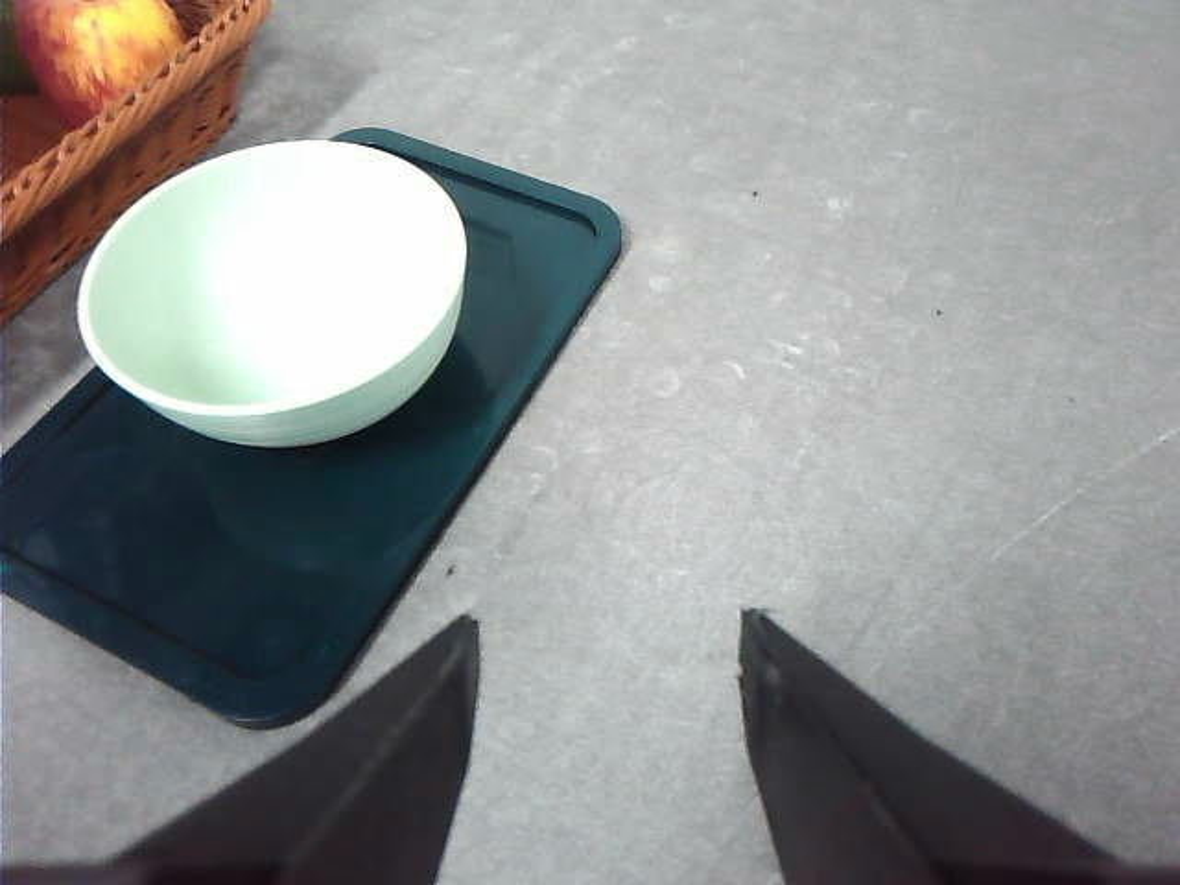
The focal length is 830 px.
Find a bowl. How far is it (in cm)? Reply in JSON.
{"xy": [271, 299], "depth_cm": 34.9}
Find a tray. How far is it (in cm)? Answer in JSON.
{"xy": [235, 570], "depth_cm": 29.7}
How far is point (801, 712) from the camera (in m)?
0.093
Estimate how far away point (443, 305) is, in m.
0.288
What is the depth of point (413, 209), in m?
0.328
